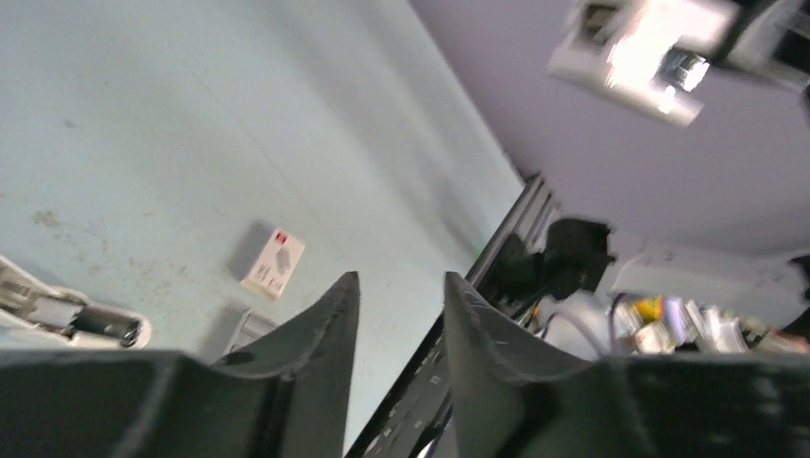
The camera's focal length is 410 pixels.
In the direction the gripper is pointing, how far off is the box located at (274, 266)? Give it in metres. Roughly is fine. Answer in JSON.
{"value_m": 0.11}
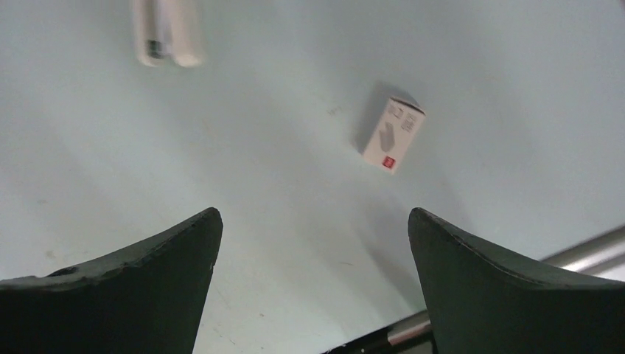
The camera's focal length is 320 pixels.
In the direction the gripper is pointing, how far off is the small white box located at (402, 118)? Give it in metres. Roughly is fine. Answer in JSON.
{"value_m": 0.12}
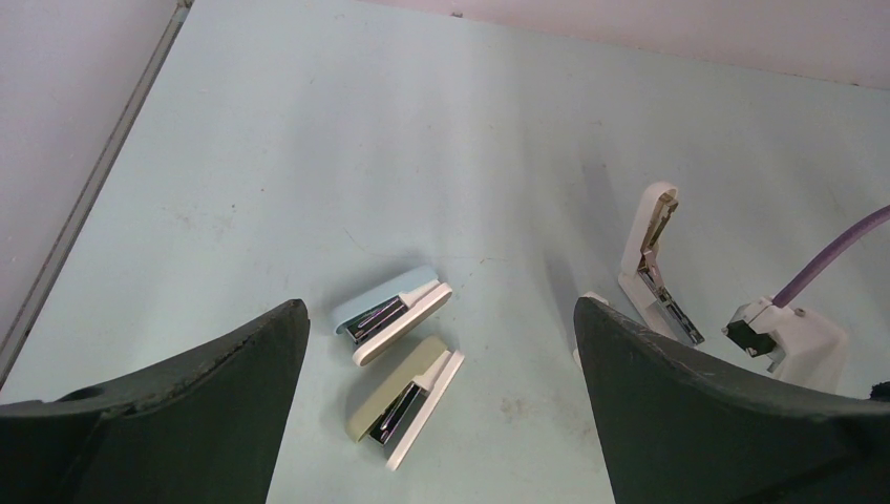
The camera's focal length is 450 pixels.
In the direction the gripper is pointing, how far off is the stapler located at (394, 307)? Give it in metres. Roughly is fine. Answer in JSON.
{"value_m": 0.13}
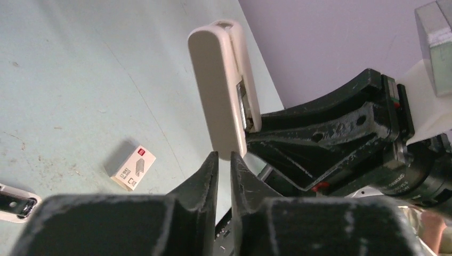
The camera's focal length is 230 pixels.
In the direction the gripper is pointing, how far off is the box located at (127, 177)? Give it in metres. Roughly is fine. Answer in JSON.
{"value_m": 0.05}
